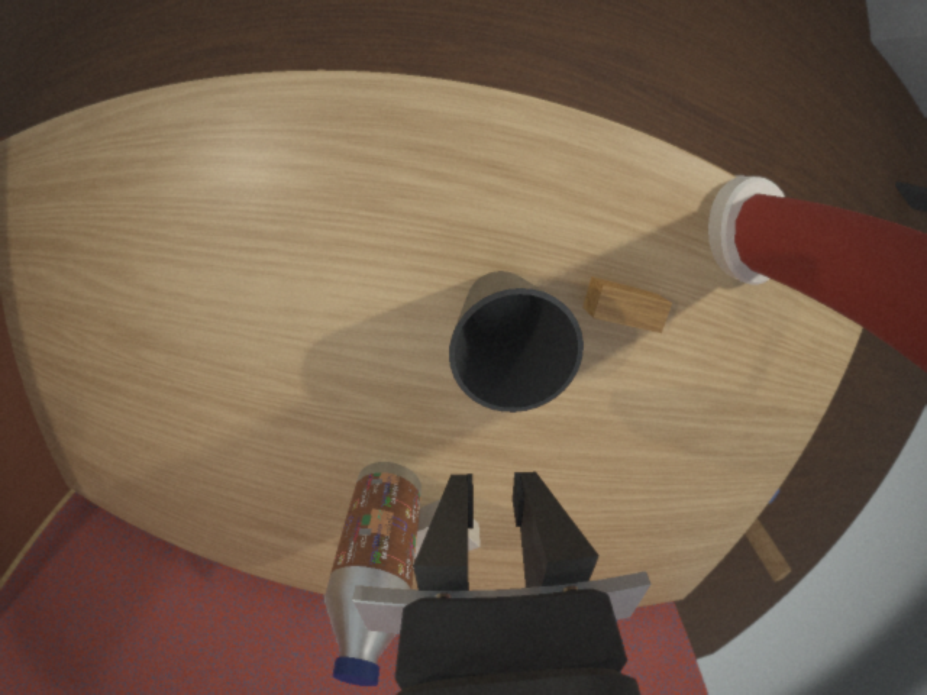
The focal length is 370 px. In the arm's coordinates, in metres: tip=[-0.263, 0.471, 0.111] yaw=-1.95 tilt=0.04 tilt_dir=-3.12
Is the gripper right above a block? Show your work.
Block: pixel (626, 304)
Where the gripper would land: (484, 406)
Offset right in the image ≈ 0.104 m
Offset up in the image ≈ 0.038 m
Image right, in the arm's axes = (cos(yaw), sin(yaw)) = (cos(-1.95), sin(-1.95)) = (-0.370, -0.929)
Image up, in the arm's axes = (-sin(yaw), cos(yaw)) = (0.929, -0.370)
Move = offset right * image right + offset up * image up = 0.104 * (-0.370, -0.929) + 0.038 * (0.929, -0.370) = (-0.003, -0.111) m
New position = tip + move = (-0.263, 0.471) + (-0.003, -0.111) = (-0.266, 0.360) m
Length of the move = sqrt((-0.003)^2 + (-0.111)^2) = 0.111 m
Lined up (within 0.02 m)? 0.111 >= 0.02, so no
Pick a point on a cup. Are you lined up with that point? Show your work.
Cup: pixel (514, 345)
Where the gripper would land: (484, 406)
Offset right in the image ≈ 0.025 m
Offset up in the image ≈ 0.008 m
Image right, in the arm's axes = (cos(yaw), sin(yaw)) = (cos(-1.95), sin(-1.95)) = (-0.370, -0.929)
Image up, in the arm's axes = (-sin(yaw), cos(yaw)) = (0.929, -0.370)
Move = offset right * image right + offset up * image up = 0.025 * (-0.370, -0.929) + 0.008 * (0.929, -0.370) = (-0.002, -0.026) m
New position = tip + move = (-0.263, 0.471) + (-0.002, -0.026) = (-0.265, 0.445) m
Length of the move = sqrt((-0.002)^2 + (-0.026)^2) = 0.026 m
Lined up (within 0.02 m)? 0.026 >= 0.02, so no
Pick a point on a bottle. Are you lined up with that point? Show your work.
Bottle: pixel (371, 562)
Where the gripper would land: (484, 406)
Offset right in the image ≈ -0.079 m
Offset up in the image ≈ -0.117 m
Image right, in the arm's axes = (cos(yaw), sin(yaw)) = (cos(-1.95), sin(-1.95)) = (-0.370, -0.929)
Image up, in the arm's axes = (-sin(yaw), cos(yaw)) = (0.929, -0.370)
Move = offset right * image right + offset up * image up = -0.079 * (-0.370, -0.929) + (-0.117) * (0.929, -0.370) = (-0.079, 0.117) m
New position = tip + move = (-0.263, 0.471) + (-0.079, 0.117) = (-0.342, 0.588) m
Length of the move = sqrt((-0.079)^2 + 0.117^2) = 0.141 m
Lined up (within 0.02 m)? 0.141 >= 0.02, so no
